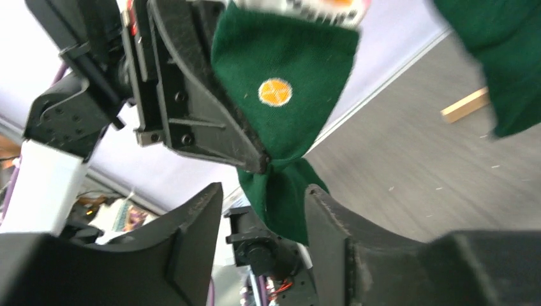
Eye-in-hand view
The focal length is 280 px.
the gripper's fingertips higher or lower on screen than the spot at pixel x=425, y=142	lower
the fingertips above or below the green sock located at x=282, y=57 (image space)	below
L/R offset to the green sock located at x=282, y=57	1 centimetre right
